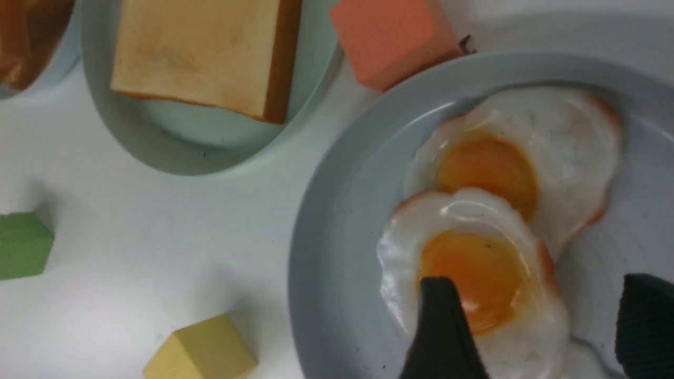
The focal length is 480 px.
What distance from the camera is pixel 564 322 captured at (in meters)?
0.171

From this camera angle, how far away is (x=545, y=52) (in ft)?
0.569

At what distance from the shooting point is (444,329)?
0.092 metres

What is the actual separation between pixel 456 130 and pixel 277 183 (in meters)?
0.103

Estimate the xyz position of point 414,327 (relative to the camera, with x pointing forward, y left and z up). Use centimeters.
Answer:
(20.1, -2.8, -5.5)

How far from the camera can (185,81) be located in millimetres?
255

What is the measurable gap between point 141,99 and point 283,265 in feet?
0.473

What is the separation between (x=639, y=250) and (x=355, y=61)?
0.416ft

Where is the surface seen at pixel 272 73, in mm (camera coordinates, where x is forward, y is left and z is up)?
(229, 36, 60)

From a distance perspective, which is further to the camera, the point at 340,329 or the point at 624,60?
the point at 340,329

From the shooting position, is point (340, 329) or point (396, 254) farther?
point (340, 329)

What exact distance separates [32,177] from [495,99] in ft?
1.164

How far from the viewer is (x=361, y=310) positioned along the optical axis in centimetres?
22.5

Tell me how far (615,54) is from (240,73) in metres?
0.163

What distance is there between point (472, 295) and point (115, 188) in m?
0.252

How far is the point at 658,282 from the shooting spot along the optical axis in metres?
0.099

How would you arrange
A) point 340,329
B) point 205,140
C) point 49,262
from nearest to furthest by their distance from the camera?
1. point 340,329
2. point 205,140
3. point 49,262

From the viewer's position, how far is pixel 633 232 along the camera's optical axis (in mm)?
172

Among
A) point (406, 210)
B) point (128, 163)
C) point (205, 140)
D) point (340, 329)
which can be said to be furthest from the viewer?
point (128, 163)

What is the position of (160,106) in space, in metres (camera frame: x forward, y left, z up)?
(0.296, 0.115, 0.057)

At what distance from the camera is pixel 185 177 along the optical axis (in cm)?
26.7

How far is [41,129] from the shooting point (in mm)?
365
